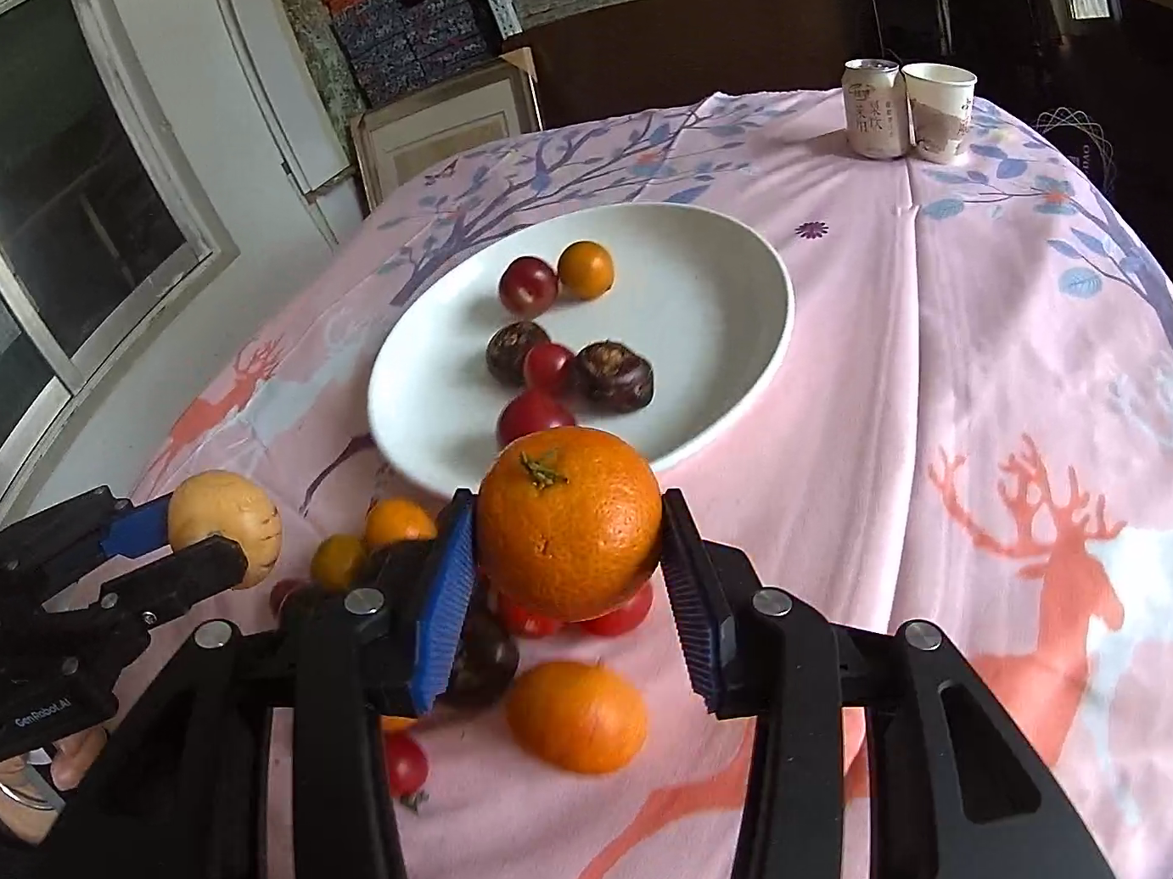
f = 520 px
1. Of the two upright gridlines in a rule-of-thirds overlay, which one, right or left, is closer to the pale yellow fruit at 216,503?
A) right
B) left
B
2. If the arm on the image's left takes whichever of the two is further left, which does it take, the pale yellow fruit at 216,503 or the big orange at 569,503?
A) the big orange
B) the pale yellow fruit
B
